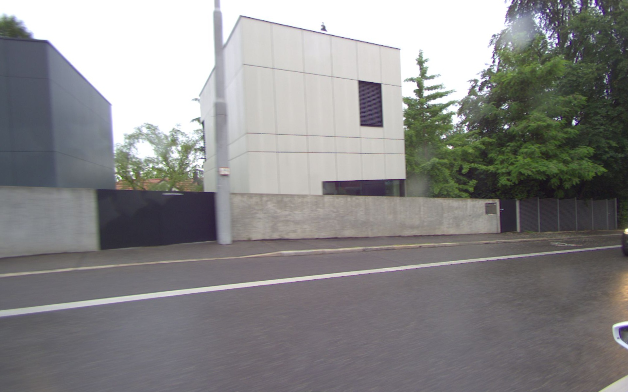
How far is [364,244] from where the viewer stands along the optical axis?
361 inches

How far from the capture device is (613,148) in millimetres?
15580

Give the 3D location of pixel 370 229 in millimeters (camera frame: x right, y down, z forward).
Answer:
(1899, 1041, 11341)

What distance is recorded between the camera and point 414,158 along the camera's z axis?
15.9 meters

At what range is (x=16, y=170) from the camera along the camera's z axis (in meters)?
9.47

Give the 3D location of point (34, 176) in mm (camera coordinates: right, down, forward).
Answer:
(-8394, -615, 9589)

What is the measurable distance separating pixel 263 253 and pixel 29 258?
476 centimetres

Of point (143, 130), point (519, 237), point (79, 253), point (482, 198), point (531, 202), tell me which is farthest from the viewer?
point (143, 130)

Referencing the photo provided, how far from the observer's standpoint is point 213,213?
8.80 m

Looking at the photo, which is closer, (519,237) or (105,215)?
(105,215)

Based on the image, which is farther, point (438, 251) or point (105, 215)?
point (438, 251)

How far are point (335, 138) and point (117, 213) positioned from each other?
25.7 feet

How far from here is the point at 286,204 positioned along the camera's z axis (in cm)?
985

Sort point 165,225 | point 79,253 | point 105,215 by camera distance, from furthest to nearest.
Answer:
1. point 165,225
2. point 105,215
3. point 79,253

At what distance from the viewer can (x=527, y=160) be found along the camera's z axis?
14.6m

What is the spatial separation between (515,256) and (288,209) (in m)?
6.38

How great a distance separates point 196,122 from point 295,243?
66.7 ft

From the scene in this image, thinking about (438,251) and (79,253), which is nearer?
(79,253)

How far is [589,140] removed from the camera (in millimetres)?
15370

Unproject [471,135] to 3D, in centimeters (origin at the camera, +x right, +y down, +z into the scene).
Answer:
(834, -324, 1728)

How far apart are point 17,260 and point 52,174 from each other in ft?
13.8

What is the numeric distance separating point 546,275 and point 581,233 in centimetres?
1199

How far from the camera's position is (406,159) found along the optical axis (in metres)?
16.7
